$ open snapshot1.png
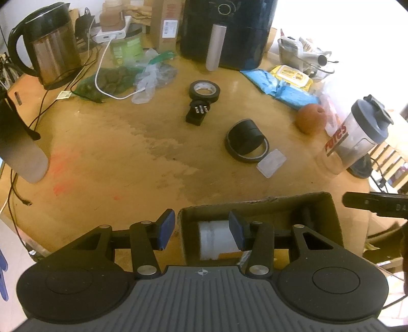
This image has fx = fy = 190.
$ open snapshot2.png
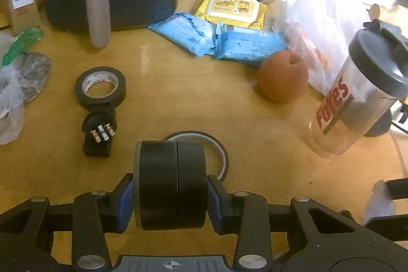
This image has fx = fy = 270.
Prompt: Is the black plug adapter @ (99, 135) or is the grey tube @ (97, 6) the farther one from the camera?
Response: The grey tube

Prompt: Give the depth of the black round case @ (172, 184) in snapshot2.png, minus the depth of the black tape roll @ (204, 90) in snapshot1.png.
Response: -29.0 cm

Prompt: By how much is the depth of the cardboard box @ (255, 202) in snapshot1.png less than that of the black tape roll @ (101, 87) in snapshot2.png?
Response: 15.4 cm

